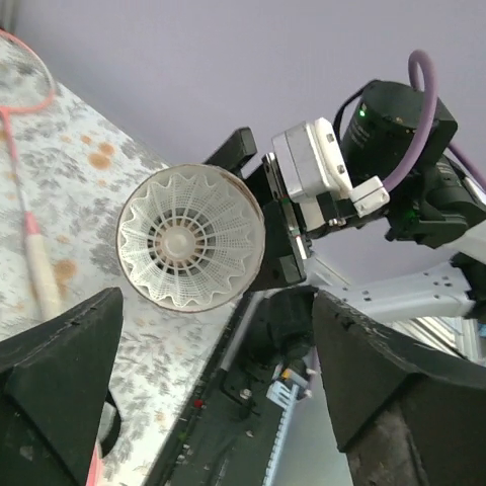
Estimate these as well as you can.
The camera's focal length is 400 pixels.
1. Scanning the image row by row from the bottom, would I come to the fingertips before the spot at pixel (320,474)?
Nope.
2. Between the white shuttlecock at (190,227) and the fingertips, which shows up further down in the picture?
The fingertips.
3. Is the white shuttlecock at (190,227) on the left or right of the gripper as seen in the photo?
Left.
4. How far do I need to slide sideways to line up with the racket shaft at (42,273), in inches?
Left: 9.0 inches.
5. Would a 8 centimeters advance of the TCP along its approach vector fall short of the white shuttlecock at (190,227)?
Nope.
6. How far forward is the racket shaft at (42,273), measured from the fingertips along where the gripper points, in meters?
0.219 meters.
